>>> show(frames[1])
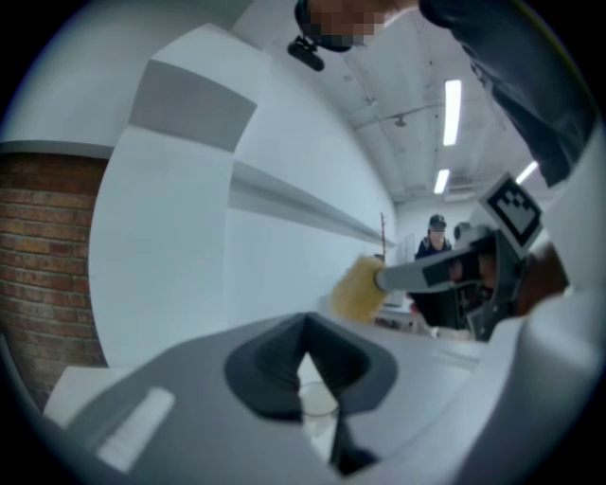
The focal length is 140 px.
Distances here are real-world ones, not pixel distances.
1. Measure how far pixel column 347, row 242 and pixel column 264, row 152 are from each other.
1.236 meters
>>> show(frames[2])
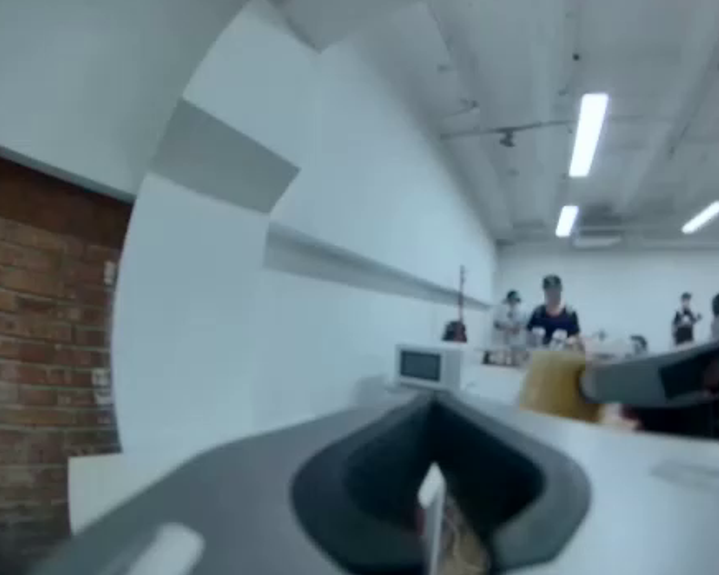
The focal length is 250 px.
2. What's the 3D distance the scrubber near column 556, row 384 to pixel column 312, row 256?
1.161 meters
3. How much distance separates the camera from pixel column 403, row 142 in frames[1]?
2.084 meters
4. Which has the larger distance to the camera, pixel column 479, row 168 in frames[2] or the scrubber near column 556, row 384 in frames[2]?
pixel column 479, row 168 in frames[2]
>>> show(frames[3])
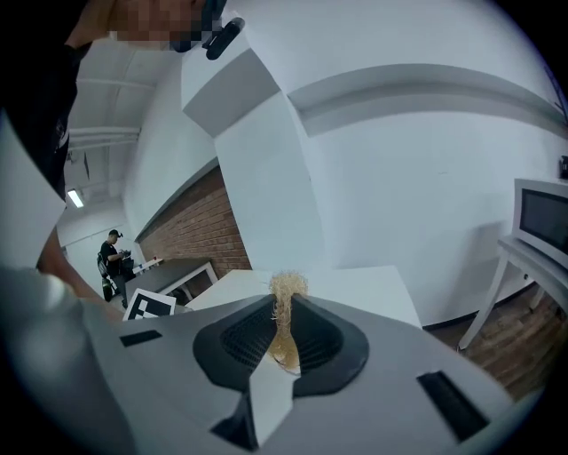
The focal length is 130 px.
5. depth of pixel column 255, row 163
0.484 meters
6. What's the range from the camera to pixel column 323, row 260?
0.502 meters
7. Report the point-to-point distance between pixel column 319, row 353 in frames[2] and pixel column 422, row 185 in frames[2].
1.455 meters
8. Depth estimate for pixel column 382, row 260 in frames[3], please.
0.560 meters
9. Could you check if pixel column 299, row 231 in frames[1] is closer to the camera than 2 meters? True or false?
true
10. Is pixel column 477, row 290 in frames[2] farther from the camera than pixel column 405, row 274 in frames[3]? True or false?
true
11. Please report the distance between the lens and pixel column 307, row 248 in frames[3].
0.510 meters
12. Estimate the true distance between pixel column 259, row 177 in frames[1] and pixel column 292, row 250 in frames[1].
0.476 meters
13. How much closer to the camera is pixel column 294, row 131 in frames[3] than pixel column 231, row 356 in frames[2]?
0.348 meters
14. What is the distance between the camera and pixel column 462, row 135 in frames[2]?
2.119 meters
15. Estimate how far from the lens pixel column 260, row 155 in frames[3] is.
0.466 meters
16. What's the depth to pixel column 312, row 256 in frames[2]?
1.209 meters
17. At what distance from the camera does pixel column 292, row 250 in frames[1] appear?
0.902 meters
